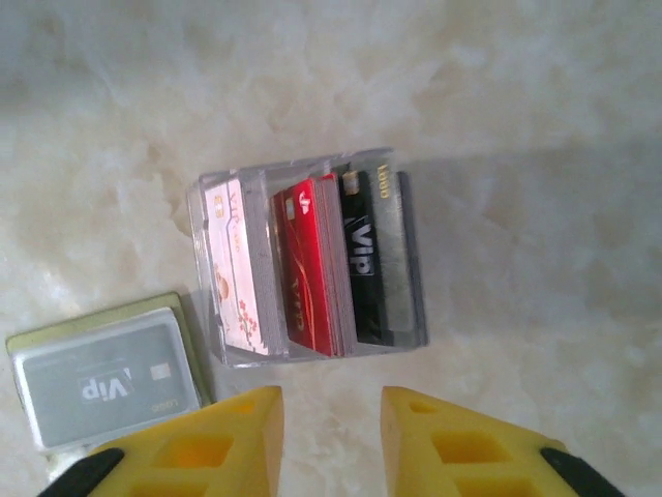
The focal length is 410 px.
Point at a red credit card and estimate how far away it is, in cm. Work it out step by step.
Location: (295, 204)
Endpoints: (295, 185), (314, 349)
Apparent size = sqrt((314 - 295)^2 + (349 - 185)^2) = 165 px
Physical size ≈ 8.4 cm
Distance from the camera = focal length * physical size / apparent size = 410 * 8.4 / 165 = 20.9 cm
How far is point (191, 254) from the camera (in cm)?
25.5
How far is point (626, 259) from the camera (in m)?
0.282
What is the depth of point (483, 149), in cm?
27.0
